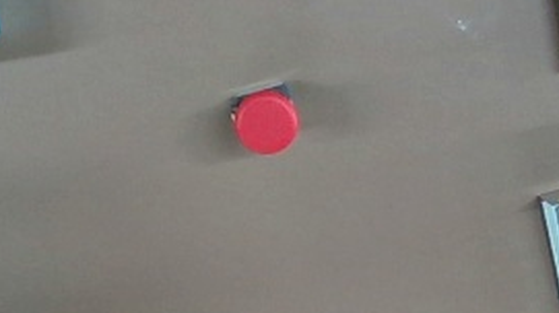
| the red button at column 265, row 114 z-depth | 48.8 centimetres |
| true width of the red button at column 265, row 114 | 3.9 centimetres |
